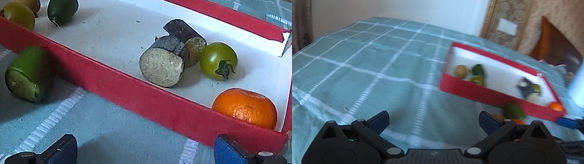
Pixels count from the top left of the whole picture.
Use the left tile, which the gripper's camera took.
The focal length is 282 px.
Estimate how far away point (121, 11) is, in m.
0.339
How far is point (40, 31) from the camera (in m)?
0.270
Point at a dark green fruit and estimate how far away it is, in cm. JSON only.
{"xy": [61, 6], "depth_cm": 27.5}
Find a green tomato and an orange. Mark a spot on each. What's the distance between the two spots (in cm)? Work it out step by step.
Green tomato: at (219, 60), depth: about 23.2 cm
Orange: at (244, 107), depth: about 17.1 cm
Difference across the image: about 3.2 cm
Depth difference = 23.2 - 17.1 = 6.1 cm
Distance = sqrt(difference across the image^2 + depth difference^2) = sqrt(3.2^2 + 6.1^2) = 6.9 cm
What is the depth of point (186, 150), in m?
0.178
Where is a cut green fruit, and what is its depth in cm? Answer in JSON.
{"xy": [29, 74], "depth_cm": 17.3}
